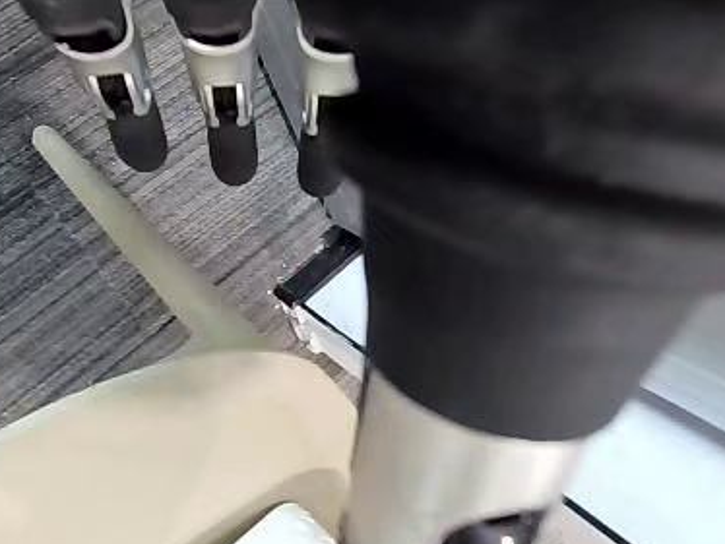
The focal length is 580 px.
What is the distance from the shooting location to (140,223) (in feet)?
1.216

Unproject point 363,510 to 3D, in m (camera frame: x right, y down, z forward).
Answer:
(0.000, 0.036, 0.087)

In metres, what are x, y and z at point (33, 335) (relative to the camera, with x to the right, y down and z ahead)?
(-0.323, 0.062, 0.544)

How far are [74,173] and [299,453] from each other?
299 mm

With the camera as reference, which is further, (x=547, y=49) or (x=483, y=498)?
(x=483, y=498)

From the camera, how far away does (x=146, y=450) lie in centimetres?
21.1

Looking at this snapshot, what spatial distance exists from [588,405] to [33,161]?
53.8 cm

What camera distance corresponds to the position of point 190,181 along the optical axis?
0.598 meters

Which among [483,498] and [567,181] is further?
[483,498]

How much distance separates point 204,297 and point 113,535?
0.408 feet

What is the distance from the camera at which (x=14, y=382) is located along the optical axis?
0.548 meters

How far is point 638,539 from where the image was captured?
444 mm

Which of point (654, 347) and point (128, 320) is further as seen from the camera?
point (128, 320)

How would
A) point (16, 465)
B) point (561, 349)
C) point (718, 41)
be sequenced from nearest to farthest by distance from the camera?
point (718, 41), point (561, 349), point (16, 465)

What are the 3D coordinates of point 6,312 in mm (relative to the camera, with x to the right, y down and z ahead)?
(-336, 38, 519)

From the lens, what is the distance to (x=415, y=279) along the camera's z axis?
0.061 metres

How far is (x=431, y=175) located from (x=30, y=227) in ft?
1.807

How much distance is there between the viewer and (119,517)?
0.212 meters

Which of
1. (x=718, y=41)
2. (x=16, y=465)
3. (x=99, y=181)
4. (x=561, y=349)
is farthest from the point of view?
(x=99, y=181)

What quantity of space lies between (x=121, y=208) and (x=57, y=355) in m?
0.262

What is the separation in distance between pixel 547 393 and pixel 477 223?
2.2cm

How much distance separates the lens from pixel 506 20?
4.2cm

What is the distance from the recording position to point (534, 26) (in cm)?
4.1
